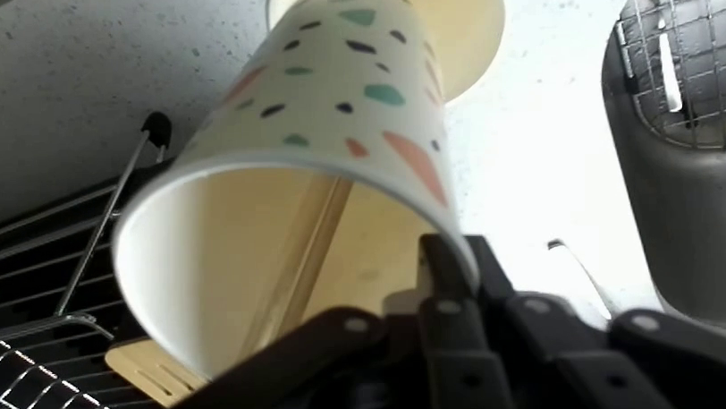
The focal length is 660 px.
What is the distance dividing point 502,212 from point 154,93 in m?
0.249

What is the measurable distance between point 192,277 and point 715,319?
53.3 cm

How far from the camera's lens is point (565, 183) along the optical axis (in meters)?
0.439

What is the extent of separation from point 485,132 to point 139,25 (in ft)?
0.719

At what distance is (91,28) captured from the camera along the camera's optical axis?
0.383 m

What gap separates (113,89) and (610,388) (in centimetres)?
38.9

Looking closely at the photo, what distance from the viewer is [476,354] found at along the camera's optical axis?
0.105 m

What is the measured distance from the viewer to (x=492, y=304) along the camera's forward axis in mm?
137

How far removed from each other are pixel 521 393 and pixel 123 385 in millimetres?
484

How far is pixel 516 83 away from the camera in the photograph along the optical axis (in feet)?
1.266

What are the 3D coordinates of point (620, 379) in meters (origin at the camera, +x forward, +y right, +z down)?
(0.099, 0.038, 0.026)

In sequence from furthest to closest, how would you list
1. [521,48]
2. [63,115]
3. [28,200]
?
[28,200]
[63,115]
[521,48]

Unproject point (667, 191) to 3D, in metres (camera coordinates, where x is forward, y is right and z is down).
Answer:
(0.670, 0.303, -0.012)

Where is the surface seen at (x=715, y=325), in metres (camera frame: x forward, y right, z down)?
(0.563, 0.294, 0.101)

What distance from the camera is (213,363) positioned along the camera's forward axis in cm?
16.5

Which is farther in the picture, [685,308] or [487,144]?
[685,308]

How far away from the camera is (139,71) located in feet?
1.323

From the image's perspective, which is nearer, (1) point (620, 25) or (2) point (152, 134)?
(2) point (152, 134)

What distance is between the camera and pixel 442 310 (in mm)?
126

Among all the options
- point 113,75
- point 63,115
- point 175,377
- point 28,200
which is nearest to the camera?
point 175,377

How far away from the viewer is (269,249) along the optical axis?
18.7 centimetres

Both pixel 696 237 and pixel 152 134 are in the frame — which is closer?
pixel 152 134

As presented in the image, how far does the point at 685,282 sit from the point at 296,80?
544 millimetres
